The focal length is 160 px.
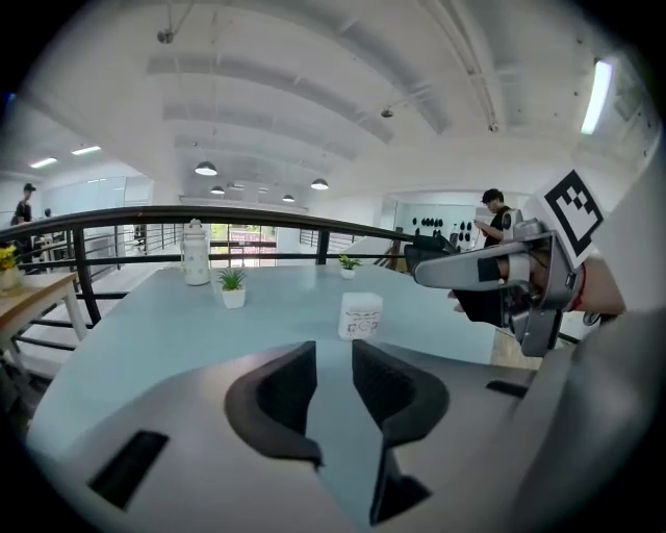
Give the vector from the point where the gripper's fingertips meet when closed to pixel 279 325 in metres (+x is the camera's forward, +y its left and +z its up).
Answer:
(0.184, 0.118, -0.063)

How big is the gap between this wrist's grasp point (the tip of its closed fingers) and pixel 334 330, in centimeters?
20.8

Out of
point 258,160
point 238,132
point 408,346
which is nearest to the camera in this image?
point 408,346

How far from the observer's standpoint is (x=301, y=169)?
488.8 cm

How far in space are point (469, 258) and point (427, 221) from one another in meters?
5.41

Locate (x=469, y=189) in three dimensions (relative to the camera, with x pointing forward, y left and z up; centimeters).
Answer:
(232.9, -264.8, 151.6)

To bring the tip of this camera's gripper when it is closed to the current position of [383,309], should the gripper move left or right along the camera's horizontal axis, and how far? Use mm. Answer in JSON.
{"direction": "right", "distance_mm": 127}

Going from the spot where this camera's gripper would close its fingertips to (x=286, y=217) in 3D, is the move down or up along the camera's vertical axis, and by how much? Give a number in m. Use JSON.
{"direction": "up", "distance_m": 0.320}

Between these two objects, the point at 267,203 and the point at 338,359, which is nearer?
the point at 338,359

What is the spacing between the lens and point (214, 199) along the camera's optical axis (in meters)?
4.97

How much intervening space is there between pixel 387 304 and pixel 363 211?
465.1 centimetres

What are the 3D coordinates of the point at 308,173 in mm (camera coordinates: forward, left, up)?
(5242, 955, 3460)

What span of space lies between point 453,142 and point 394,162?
152.4cm

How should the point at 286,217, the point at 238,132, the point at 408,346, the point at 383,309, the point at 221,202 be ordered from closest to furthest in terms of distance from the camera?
the point at 408,346, the point at 383,309, the point at 286,217, the point at 238,132, the point at 221,202

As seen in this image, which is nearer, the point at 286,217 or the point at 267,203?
the point at 286,217

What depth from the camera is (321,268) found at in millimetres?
807

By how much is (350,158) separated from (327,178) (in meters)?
1.40

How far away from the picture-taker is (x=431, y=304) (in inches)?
18.75

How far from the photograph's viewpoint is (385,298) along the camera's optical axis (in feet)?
1.64

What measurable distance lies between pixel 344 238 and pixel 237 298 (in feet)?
14.80

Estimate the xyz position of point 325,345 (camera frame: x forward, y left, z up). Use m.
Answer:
(0.257, 0.016, -0.136)

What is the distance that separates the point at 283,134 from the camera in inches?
129.35

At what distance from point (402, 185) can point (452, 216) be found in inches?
74.49

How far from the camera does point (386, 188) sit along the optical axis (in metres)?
3.83

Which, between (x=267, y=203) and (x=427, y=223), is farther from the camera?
(x=267, y=203)

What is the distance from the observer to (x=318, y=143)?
12.288 feet

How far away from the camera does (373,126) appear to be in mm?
2916
